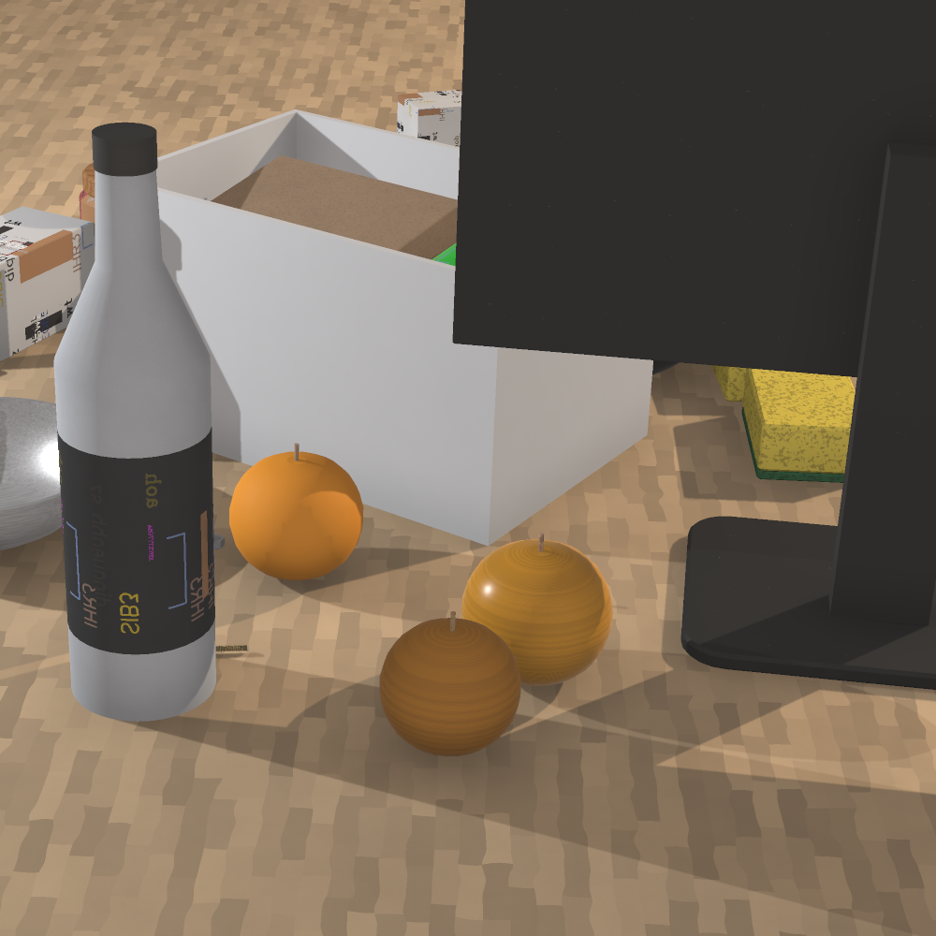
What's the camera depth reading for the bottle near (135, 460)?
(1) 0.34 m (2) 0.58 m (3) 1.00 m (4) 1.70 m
(3) 1.00 m
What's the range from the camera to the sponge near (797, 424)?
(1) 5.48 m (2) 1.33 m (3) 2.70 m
(2) 1.33 m
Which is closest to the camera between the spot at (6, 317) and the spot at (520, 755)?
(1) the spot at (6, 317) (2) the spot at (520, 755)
(2) the spot at (520, 755)
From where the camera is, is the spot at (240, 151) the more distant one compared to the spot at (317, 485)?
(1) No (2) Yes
(2) Yes
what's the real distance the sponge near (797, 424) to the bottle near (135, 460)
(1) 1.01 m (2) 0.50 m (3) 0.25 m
(2) 0.50 m
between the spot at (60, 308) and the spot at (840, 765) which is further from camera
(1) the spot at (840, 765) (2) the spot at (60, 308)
(2) the spot at (60, 308)
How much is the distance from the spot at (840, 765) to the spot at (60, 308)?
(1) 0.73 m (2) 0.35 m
(1) 0.73 m
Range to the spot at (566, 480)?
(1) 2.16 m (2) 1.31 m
(2) 1.31 m
